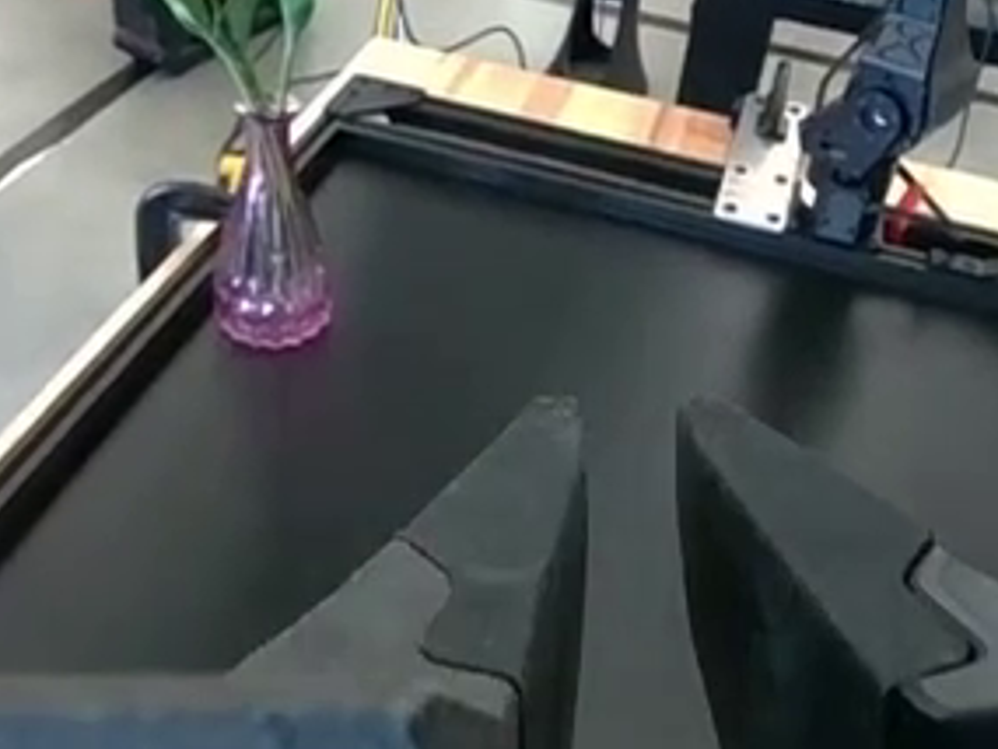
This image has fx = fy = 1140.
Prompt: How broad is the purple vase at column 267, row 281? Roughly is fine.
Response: 52 millimetres

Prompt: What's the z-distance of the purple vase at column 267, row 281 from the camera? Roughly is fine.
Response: 638 millimetres

